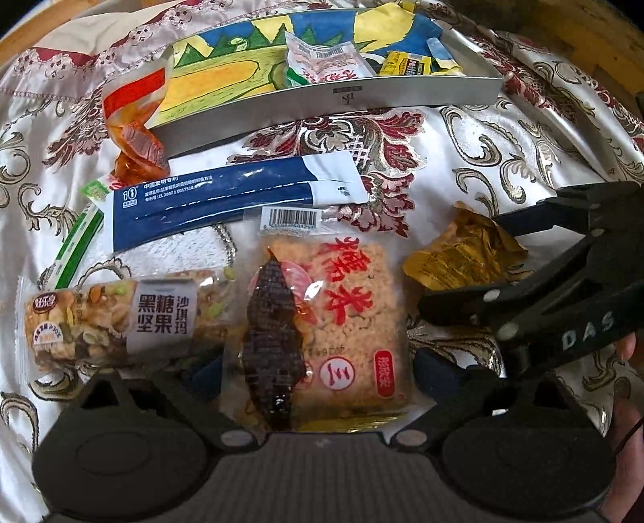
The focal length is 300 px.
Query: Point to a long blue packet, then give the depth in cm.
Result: (226, 201), 17.5cm
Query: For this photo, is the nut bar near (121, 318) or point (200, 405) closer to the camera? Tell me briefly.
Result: Point (200, 405) is closest.
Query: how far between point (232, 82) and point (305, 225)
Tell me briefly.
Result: About 22.6cm, straight-line.
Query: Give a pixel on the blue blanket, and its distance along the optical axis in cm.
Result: I don't see any blue blanket in this image.
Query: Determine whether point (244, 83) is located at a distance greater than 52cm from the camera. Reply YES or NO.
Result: NO
